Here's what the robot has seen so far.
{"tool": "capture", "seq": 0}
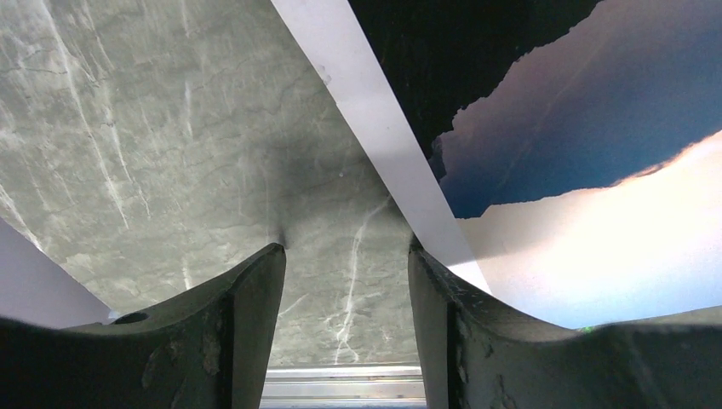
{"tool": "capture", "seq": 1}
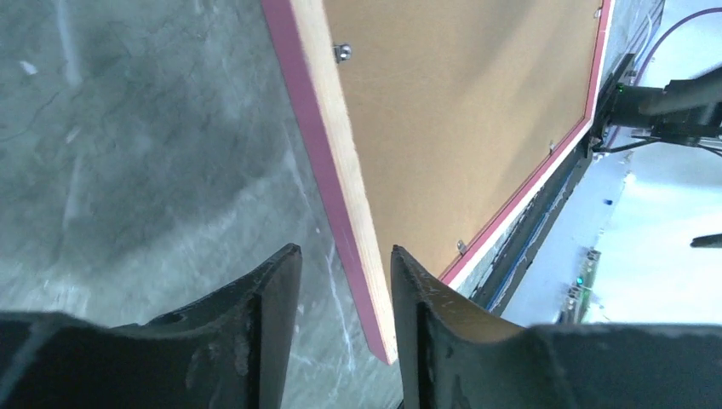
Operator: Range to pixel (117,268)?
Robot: 0.138 m
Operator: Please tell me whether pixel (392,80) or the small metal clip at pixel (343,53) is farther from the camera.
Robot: Pixel (392,80)
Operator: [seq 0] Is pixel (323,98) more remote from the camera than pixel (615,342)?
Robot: Yes
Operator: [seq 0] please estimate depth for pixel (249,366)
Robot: 0.102 m
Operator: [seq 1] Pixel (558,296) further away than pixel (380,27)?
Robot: Yes
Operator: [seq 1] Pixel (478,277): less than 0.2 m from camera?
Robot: No
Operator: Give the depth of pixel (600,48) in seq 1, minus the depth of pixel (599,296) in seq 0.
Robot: 0.283 m
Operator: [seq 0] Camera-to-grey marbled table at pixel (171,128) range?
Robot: 0.120 m
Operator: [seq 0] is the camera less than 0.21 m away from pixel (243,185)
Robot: Yes
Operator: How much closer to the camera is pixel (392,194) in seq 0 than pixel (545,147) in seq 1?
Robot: 0.287 m
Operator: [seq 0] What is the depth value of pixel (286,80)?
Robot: 0.106 m
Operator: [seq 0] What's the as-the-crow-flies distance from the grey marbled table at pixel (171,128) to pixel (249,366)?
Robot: 0.079 m
